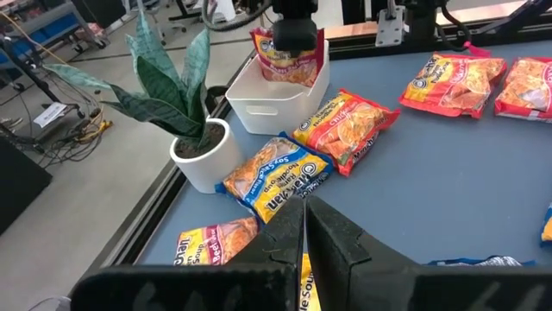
In camera coordinates, pixel <67, 111> has a depth of 2.651 meters.
Seen from the camera, pixel <321, 85> lies at a depth of 0.504 meters.
From the viewpoint of this photo, pixel <441, 33> is 0.549 meters away.
A string stretched from pixel <67, 111> to pixel <424, 129> would measure 3.192 meters.
